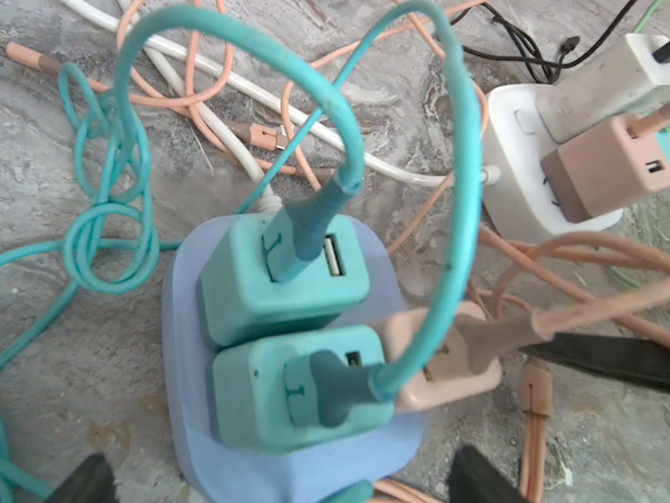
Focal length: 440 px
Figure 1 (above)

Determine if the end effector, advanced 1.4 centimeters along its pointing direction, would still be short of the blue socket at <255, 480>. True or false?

True

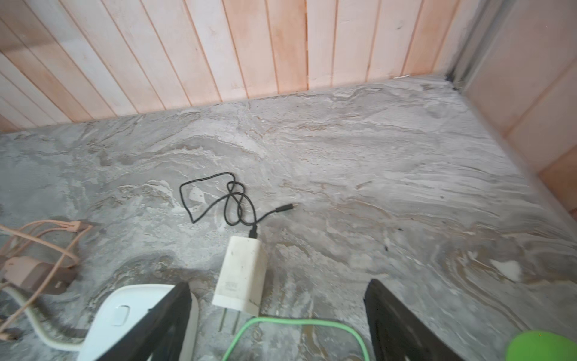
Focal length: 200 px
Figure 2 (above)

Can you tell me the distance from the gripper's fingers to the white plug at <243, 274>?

9.0 centimeters

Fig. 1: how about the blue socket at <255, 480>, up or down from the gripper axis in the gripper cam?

Down

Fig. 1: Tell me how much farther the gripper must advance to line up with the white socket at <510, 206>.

16.9 centimeters

